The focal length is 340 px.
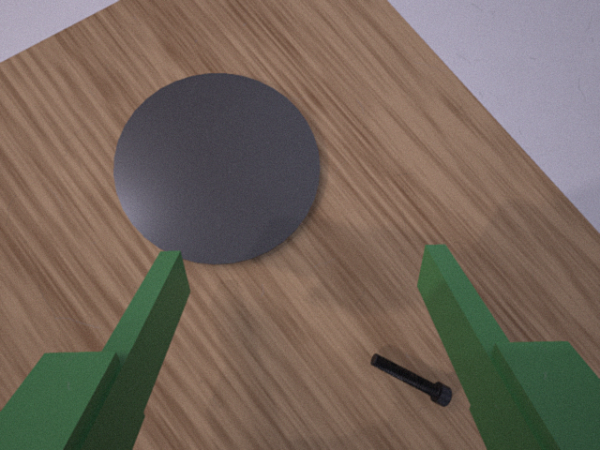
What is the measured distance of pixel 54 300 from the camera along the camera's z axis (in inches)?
5.96

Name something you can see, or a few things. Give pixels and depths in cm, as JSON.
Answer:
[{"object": "bolt", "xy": [414, 380], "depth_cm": 15.4}, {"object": "coaster", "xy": [217, 168], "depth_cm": 16.8}]

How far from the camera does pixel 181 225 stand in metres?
0.160

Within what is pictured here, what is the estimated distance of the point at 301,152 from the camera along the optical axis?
0.174m

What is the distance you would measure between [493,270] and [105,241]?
19.2cm

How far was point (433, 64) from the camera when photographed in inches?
7.80

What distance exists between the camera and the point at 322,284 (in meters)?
0.165

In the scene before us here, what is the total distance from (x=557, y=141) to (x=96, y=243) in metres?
0.252

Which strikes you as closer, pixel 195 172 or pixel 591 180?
pixel 195 172

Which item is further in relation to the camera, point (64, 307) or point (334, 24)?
point (334, 24)

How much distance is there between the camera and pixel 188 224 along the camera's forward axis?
0.160 meters

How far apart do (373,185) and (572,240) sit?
0.369ft

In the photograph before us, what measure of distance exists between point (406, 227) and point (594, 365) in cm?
11.6

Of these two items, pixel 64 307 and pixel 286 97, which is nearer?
pixel 64 307

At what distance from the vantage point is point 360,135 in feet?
0.603

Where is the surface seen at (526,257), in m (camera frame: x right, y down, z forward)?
(0.119, 0.017, 0.179)

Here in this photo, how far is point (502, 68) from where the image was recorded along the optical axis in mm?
203

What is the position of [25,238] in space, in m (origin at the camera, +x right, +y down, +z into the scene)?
(-0.125, 0.006, 0.155)
